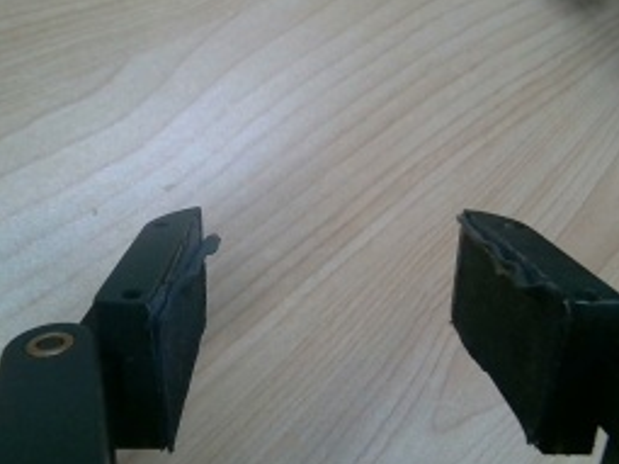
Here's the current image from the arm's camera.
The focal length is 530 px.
Operator: Need to know the nearer one: the surface at (309, 6) or the surface at (122, 278).
Robot: surface at (122, 278)
Operator: camera to the surface at (392, 227) distance pls
Use millimeters. Just the number.
Robot: 162
Operator: does the surface at (241, 71) sit further than 300 millimeters away from the lens
Reply YES or NO.
Robot: NO
Operator: The surface at (450, 83) is how far from the camera (millimeters)? Just the number.
Robot: 191
